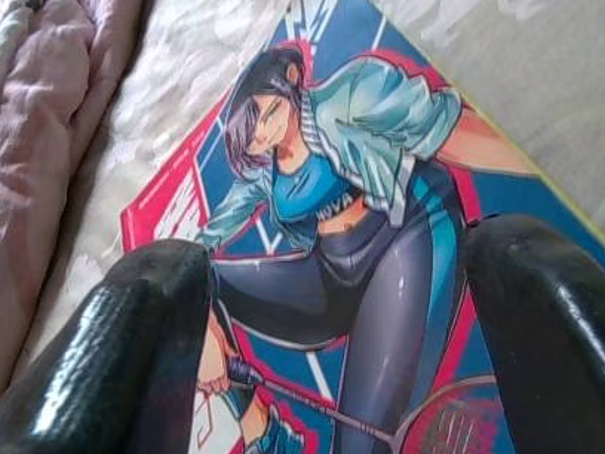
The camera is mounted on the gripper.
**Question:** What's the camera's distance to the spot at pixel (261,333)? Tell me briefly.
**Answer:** Somewhere near 15.7cm.

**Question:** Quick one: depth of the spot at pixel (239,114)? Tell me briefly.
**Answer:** Somewhere near 21.1cm.

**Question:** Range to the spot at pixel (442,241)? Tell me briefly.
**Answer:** Somewhere near 12.5cm.

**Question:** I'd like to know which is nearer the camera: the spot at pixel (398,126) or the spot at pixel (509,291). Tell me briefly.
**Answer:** It's the spot at pixel (509,291).

